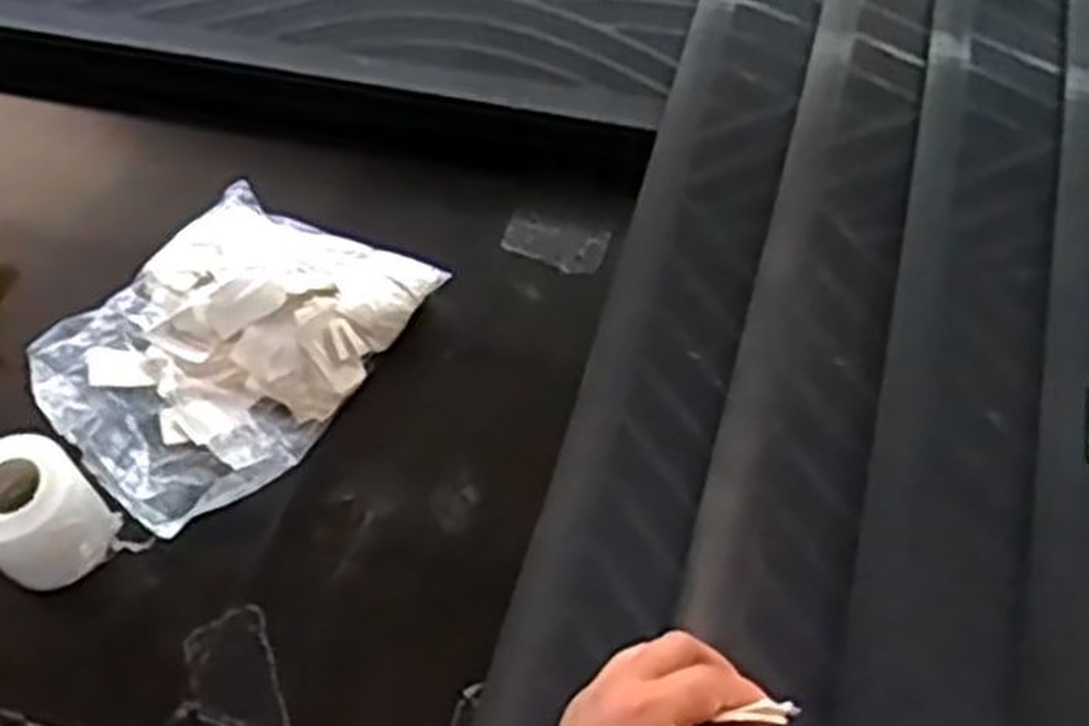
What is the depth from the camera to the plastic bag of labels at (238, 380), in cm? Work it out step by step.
Opposite edges: (125, 512), (436, 265)
Real size across the view ≈ 25.1 cm
Size in pixels = √((436 − 125)² + (512 − 265)²) = 397 px
Focal length ≈ 1090 px
Depth = focal length × real size / size in pixels = 1090 × 25.1 / 397 = 68.9 cm
